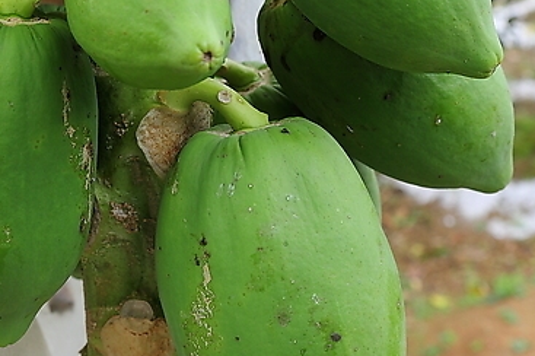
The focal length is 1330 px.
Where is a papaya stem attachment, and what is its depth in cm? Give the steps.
Pixel: (216, 101)
Edge pixels: (159, 91), (267, 117)
Span in the image = sqrt((267 - 159)^2 + (117 - 91)^2) = 111 px
True span ≈ 6.2 cm
Depth = focal length * true span / span in the image = 1330 * 6.2 / 111 = 74.3 cm
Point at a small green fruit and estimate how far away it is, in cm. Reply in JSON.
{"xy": [146, 9], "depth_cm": 65.3}
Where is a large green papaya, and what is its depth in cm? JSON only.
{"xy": [283, 295], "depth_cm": 68.1}
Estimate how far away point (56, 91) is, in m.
0.69
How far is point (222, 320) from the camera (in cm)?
68.7
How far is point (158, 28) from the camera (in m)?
0.65
